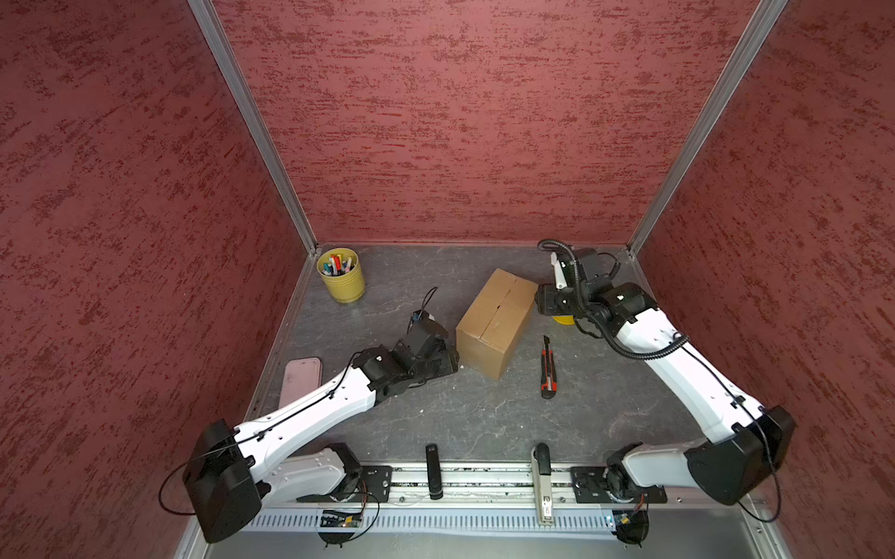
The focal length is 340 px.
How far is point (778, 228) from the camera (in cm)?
71.0
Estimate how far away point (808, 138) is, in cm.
65.2
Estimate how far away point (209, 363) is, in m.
0.765
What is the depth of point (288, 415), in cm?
45.7
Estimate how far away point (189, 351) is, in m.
0.704
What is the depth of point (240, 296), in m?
0.872
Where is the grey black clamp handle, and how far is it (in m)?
(540, 453), 0.749 m
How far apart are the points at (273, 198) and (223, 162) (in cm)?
21.9
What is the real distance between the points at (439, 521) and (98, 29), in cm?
106.4
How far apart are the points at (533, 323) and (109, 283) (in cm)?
93.8
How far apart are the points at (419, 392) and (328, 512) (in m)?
0.316
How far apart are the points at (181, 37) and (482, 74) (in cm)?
63.1
